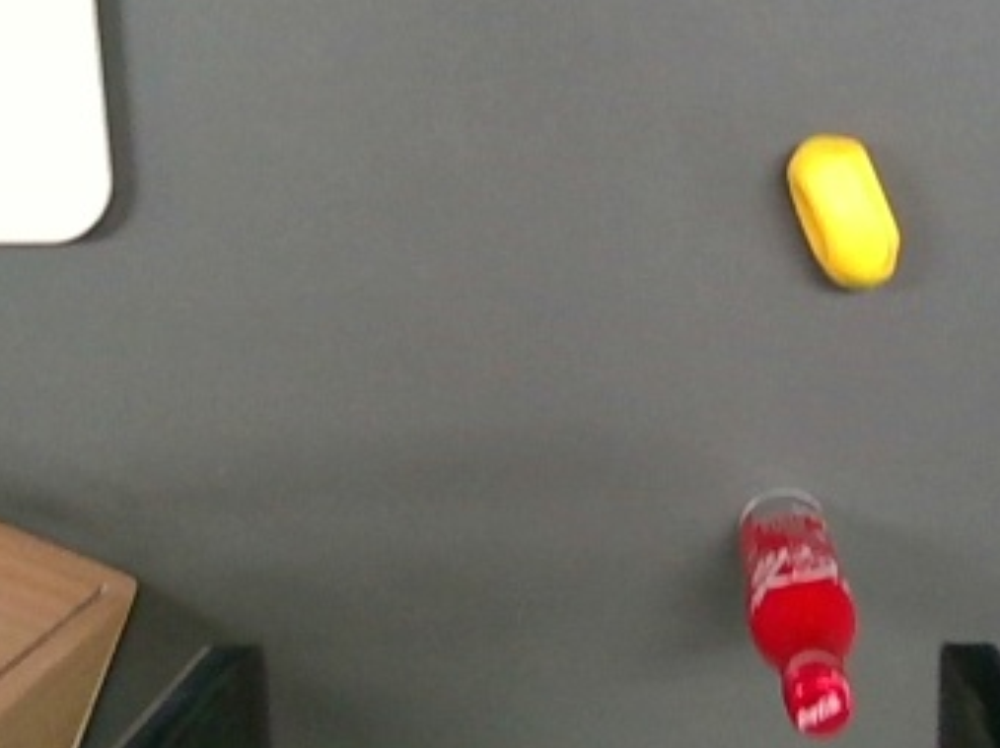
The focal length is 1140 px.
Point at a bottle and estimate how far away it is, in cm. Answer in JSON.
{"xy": [803, 616], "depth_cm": 52.1}
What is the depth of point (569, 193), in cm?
62.2
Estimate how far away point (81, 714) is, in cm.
64.7
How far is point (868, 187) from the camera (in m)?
0.580
